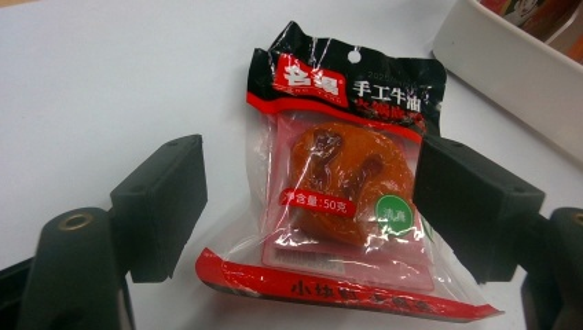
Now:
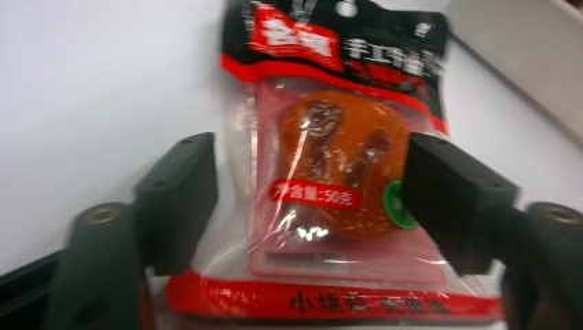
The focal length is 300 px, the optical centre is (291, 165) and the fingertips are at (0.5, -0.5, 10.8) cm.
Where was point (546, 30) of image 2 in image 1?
[525, 64]
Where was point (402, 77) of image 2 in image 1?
[402, 113]
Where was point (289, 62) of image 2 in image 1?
[302, 99]
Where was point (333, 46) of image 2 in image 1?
[341, 86]
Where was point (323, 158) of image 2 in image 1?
[324, 174]
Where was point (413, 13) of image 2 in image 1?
[413, 60]
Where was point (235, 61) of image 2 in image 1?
[258, 97]
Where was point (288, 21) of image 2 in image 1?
[305, 67]
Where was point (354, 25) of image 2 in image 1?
[361, 70]
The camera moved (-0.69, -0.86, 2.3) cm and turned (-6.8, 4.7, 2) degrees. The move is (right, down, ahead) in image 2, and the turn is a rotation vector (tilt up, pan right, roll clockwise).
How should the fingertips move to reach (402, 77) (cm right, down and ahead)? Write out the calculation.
In image 1: (402, 113)
Lens distortion: small
With the camera's turn undone = (402, 113) rotated by (6.8, -4.7, -2) degrees = (375, 74)
Shift in x = 375 - 402 = -27 px
Pixels from centre = 375 - 291 = 84 px
Depth = (focal length * move right - pixels from centre * move ahead) / shift = (300 * (-0.69) - 84 * 2.3) / (-27) = (-207 - 193.2) / (-27) = -400.2 / (-27) = 14.8 cm
Right of the camera = (x - centre x) * depth / focal length = (402 - 291) * 14.8 / 300 = 5.5 cm
Down from the camera = (y - centre y) * depth / focal length = (77 - 165) * 14.8 / 300 = -4.3 cm
Offset = (right, down, depth) - fingertips = (5.5, -4.3, 14.8) - (0.5, -0.5, 10.8) = (5.0, -3.8, 4.0) cm
Would the fingertips close on that exact spot? no
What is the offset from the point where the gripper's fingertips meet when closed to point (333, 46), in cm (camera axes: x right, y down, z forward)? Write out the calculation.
In image 1: (341, 86)
Lens distortion: small
With the camera's turn undone = (341, 86) rotated by (6.8, -4.7, -2) degrees = (314, 46)
Shift in x = 314 - 333 = -19 px
Pixels from centre = 314 - 291 = 23 px
Depth = (focal length * move right - pixels from centre * move ahead) / shift = (300 * (-0.69) - 23 * 2.3) / (-19) = (-207 - 52.9) / (-19) = -259.9 / (-19) = 13.7 cm
Right of the camera = (x - centre x) * depth / focal length = (333 - 291) * 13.7 / 300 = 1.9 cm
Down from the camera = (y - centre y) * depth / focal length = (46 - 165) * 13.7 / 300 = -5.4 cm
Offset = (right, down, depth) - fingertips = (1.9, -5.4, 13.7) - (0.5, -0.5, 10.8) = (1.4, -4.9, 2.9) cm
Would the fingertips close on that exact spot? no
